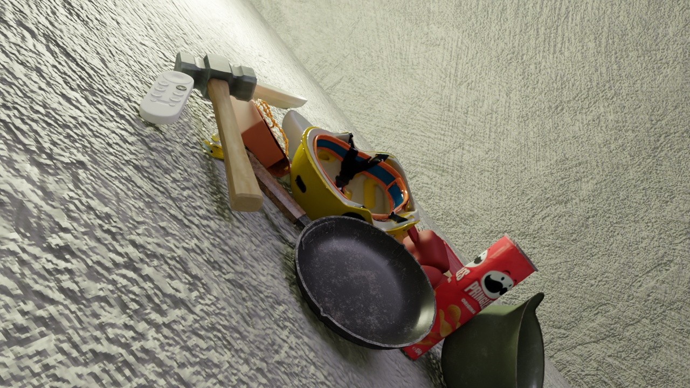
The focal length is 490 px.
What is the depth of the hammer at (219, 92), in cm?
66.2
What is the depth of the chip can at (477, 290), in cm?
75.9
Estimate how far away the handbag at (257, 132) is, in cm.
83.1
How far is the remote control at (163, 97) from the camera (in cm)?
61.0
